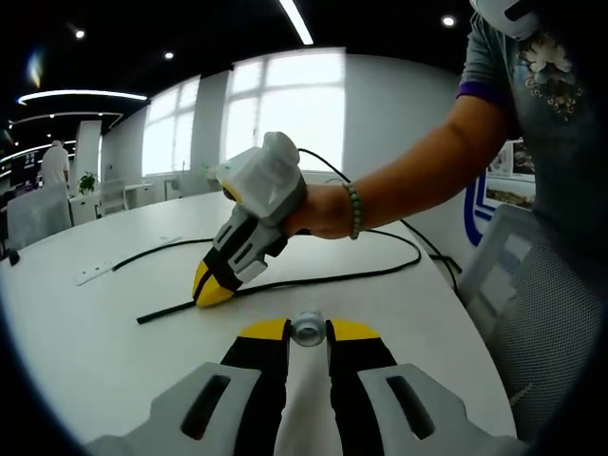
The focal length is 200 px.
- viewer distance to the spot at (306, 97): 2.3 m
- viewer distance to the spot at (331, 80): 2.1 m
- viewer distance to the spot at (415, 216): 2.2 m
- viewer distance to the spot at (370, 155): 2.2 m
